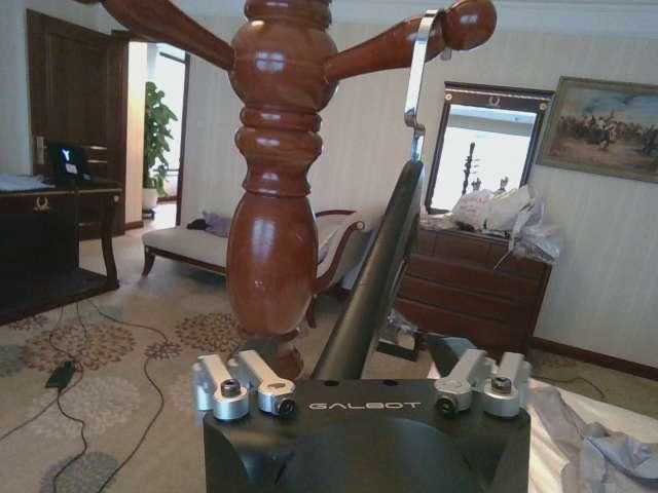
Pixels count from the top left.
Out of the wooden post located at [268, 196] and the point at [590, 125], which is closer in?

The wooden post located at [268, 196].

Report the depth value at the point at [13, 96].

Around 3.44 meters.

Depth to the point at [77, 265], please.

Around 3.07 meters.

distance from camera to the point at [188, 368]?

Around 2.24 meters.

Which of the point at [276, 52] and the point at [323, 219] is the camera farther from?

The point at [323, 219].

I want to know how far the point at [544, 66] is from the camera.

Around 2.83 meters.

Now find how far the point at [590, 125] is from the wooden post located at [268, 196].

Around 3.19 meters.

